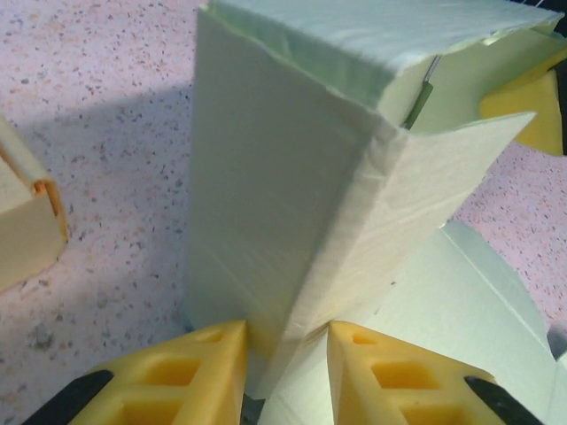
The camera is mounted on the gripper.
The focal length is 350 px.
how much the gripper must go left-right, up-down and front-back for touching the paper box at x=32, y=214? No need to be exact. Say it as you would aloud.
left: seventy-nine millimetres, up: twenty-four millimetres and forward: twenty-five millimetres
